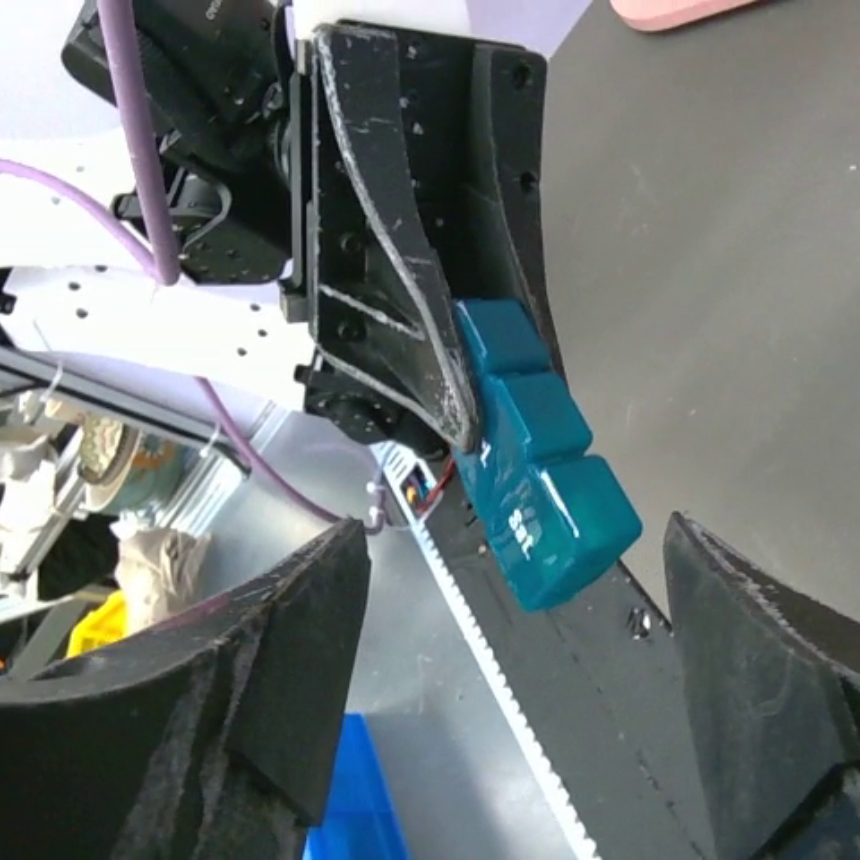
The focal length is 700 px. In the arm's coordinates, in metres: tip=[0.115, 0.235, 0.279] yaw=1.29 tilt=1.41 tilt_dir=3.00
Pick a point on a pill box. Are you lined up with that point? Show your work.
Pill box: pixel (541, 470)
Going straight down, the gripper lands at: (588, 561)
Error right in the image ≈ -0.008 m
Error up in the image ≈ 0.024 m
Image right, in the arm's axes = (cos(yaw), sin(yaw)) = (cos(1.29), sin(1.29)) = (0.277, 0.961)
Image up, in the arm's axes = (-sin(yaw), cos(yaw)) = (-0.961, 0.277)
Move = error right * image right + error up * image up = -0.008 * (0.277, 0.961) + 0.024 * (-0.961, 0.277) = (-0.025, -0.001) m
Target = tip + move = (0.115, 0.235) + (-0.025, -0.001) = (0.090, 0.234) m
Distance to move = sqrt((-0.025)^2 + (-0.001)^2) = 0.025 m
Lined up (within 0.02 m)? 0.025 >= 0.02, so no
